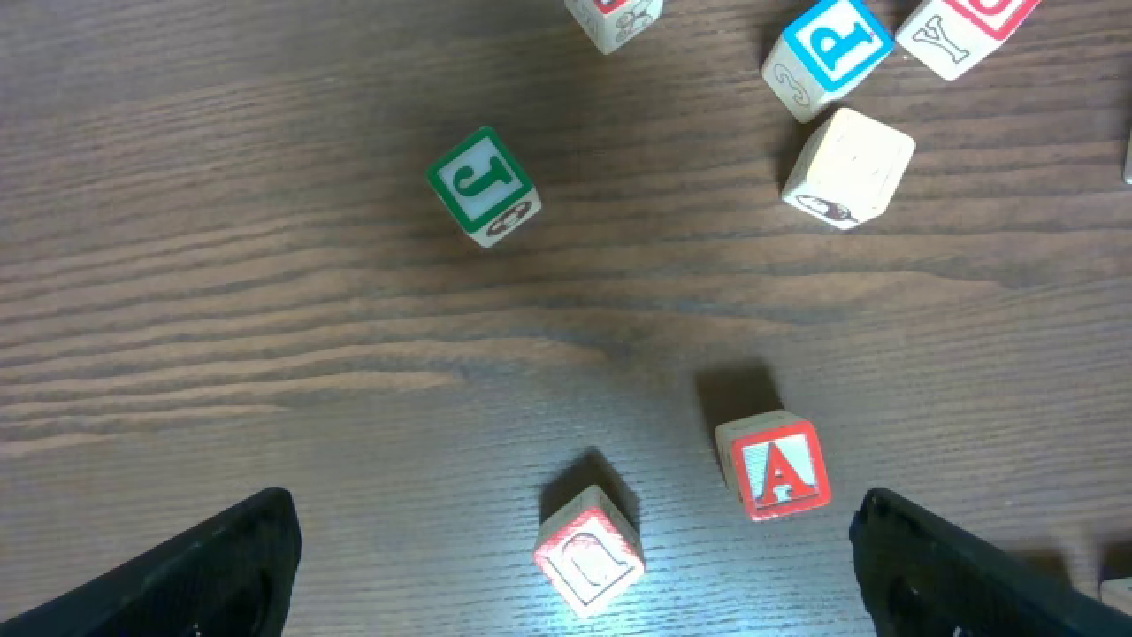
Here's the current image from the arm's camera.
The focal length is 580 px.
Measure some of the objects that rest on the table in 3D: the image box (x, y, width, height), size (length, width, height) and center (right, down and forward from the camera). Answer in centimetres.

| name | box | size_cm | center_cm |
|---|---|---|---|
| wooden alphabet block | [782, 108, 134, 122] | [3.5, 3.4, 3.1] | [10.3, -5.4, 21.7] |
| wooden alphabet block | [428, 127, 113, 121] | [3.4, 3.0, 3.1] | [-2.9, -4.8, 22.4] |

